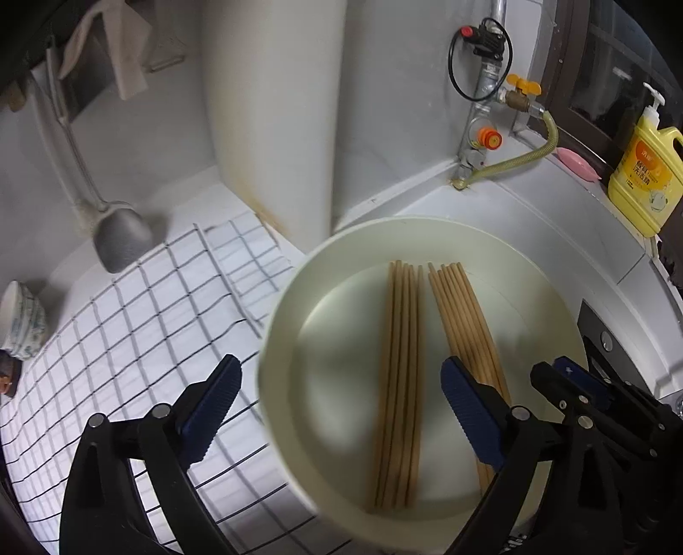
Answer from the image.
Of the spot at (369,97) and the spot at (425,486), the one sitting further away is the spot at (369,97).
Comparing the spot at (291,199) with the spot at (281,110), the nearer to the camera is the spot at (281,110).
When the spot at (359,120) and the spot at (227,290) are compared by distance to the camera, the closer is the spot at (359,120).
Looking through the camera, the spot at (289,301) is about 0.198 m away.
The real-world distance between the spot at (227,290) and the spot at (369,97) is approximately 0.251 m.
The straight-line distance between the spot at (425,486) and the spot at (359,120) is 0.328 m.
